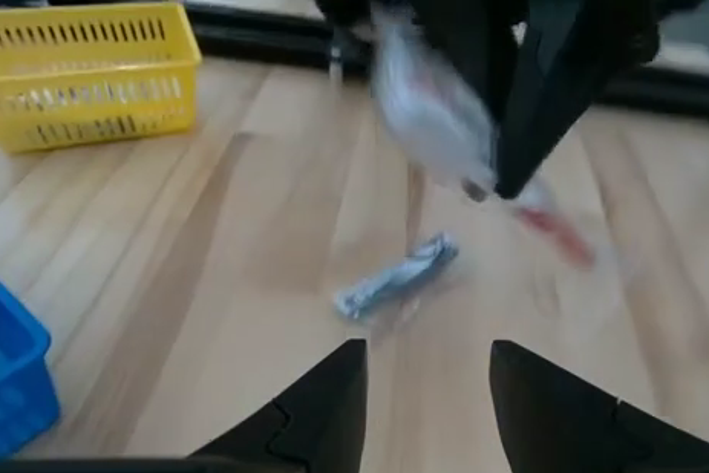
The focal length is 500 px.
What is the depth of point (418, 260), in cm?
28.5
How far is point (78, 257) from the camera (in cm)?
28.0
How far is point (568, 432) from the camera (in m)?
0.070
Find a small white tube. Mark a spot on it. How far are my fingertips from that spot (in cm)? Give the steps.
Where the fingertips would meet: at (433, 367), depth ≈ 11.0 cm
Small white tube: at (397, 283), depth ≈ 27.6 cm
Forward = object depth - fingertip depth = 27.6 - 11.0 = 16.6 cm
Right of the fingertips ≈ -0.4 cm
Down from the fingertips ≈ -1.7 cm
Total distance = √(forward² + right² + down²) = √(16.6² + (-0.4)² + (-1.7)²) = 16.7 cm
